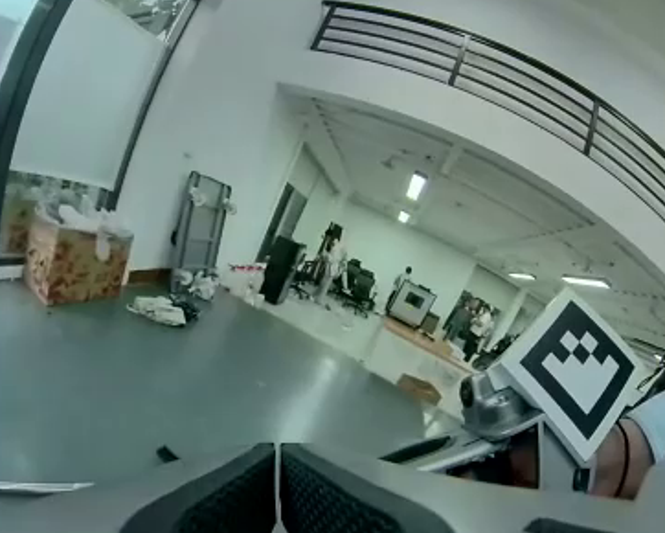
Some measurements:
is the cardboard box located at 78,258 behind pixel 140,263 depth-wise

no

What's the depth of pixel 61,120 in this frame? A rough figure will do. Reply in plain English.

Roughly 1.2 m from the viewpoint.

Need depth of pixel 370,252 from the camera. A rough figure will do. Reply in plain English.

Depth: 7.2 m.

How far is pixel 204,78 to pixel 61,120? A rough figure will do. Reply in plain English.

Looks like 1.2 m.

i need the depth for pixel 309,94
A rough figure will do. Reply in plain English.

It's 3.0 m away.

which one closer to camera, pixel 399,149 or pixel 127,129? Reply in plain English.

Should be pixel 127,129.

